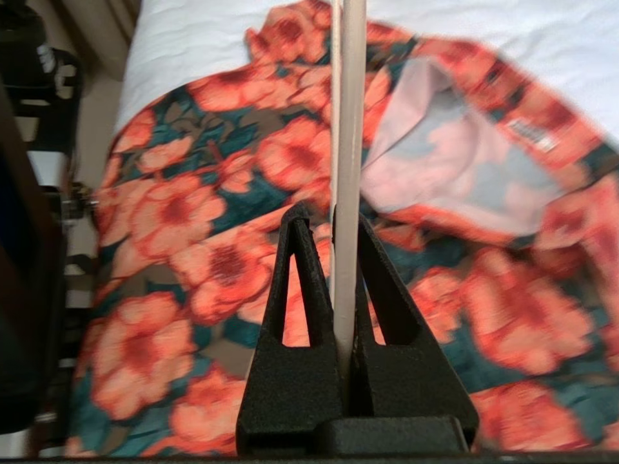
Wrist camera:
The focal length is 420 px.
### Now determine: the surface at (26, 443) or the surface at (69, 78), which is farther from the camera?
The surface at (69, 78).

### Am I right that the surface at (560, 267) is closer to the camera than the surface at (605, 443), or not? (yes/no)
No.

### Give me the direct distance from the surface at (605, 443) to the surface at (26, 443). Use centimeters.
Around 44.3 centimeters.

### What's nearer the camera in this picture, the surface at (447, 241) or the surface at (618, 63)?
The surface at (447, 241).

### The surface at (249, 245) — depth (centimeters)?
Around 38.7 centimeters.

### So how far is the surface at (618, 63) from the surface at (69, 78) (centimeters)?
Around 70.1 centimeters.

